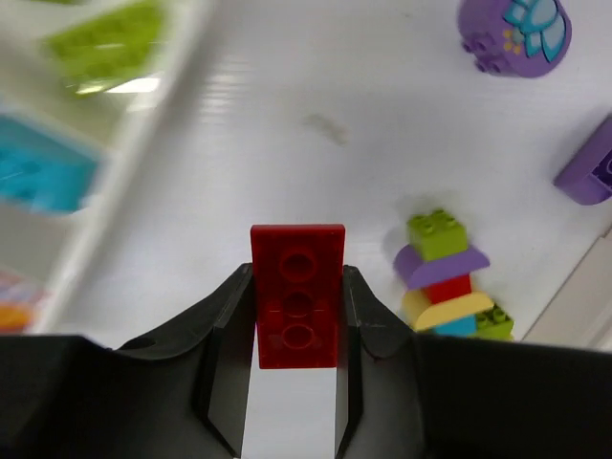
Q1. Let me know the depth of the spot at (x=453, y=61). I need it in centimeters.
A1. 24.0

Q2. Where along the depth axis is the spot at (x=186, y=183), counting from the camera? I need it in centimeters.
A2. 25.2

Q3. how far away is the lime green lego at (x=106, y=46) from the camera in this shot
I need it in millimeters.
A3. 200

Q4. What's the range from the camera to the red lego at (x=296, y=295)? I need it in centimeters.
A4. 13.6

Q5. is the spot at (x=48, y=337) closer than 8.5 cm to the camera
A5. yes

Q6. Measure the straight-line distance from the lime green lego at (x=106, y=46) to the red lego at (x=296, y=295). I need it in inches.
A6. 6.8

